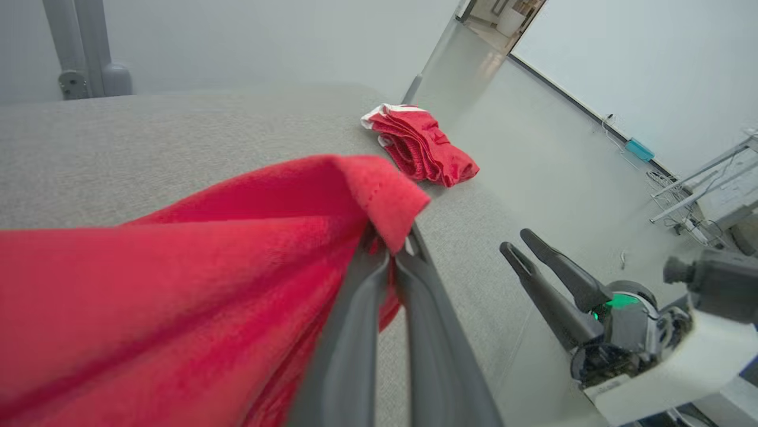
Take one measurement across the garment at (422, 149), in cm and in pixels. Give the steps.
Actual span: about 15.2 cm
Edge pixels: (381, 105), (454, 184)
Apparent span = sqrt((454 - 381)^2 + (184 - 105)^2) = 108 px
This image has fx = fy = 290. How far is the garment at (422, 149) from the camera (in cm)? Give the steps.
Depth = focal length * actual span / apparent span = 290 * 15.2 / 108 = 40.8 cm
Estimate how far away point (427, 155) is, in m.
0.384
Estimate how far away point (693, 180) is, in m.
2.611
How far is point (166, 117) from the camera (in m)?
0.302
